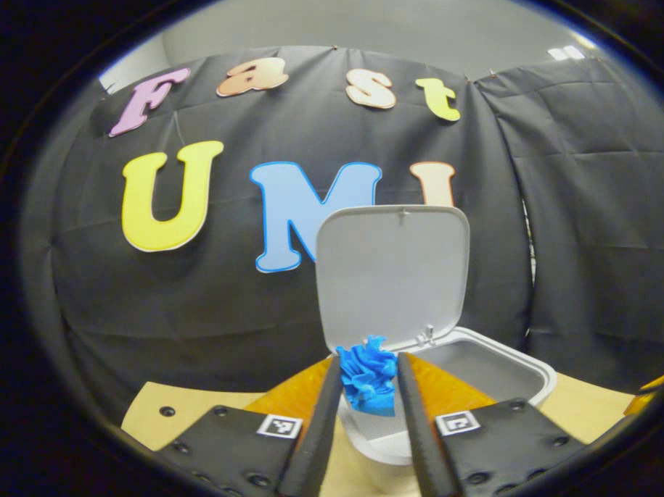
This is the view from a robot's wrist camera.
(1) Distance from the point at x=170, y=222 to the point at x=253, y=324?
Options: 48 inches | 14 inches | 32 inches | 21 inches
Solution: 14 inches
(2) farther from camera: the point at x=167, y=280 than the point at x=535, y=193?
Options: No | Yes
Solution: No
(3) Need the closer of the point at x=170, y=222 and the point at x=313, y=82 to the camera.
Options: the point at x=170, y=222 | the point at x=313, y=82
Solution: the point at x=170, y=222
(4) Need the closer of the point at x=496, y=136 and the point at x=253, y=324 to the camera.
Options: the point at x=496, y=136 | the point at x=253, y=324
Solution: the point at x=253, y=324
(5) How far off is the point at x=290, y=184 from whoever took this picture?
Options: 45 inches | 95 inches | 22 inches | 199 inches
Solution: 22 inches
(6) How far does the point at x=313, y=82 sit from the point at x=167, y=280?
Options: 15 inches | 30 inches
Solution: 30 inches
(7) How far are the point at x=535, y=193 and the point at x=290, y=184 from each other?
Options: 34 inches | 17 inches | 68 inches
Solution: 34 inches
